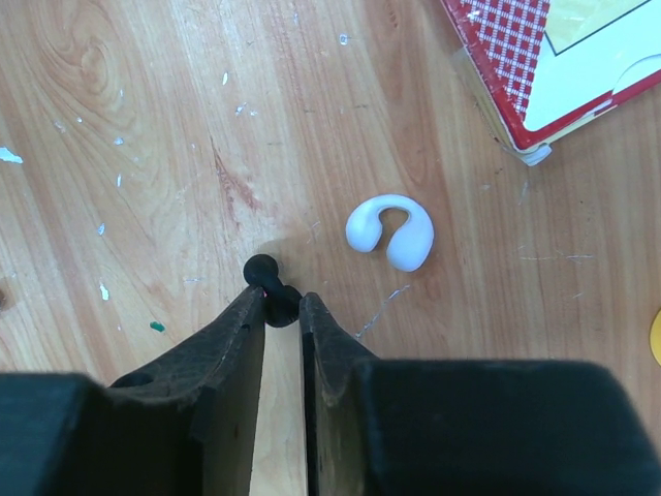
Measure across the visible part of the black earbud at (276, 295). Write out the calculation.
Actual size ~ 2.8 cm
Endpoints: (256, 254), (290, 322)
Apparent size = sqrt((290 - 256)**2 + (322 - 254)**2) = 76 px
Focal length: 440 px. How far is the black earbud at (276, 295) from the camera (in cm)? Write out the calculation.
Distance = focal length * actual size / apparent size = 440 * 2.8 / 76 = 16.2 cm
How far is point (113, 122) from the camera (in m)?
0.16
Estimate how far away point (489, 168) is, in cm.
14.1
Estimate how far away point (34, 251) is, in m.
0.18
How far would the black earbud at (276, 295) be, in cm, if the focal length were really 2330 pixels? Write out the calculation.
Distance = focal length * actual size / apparent size = 2330 * 2.8 / 76 = 85.8 cm
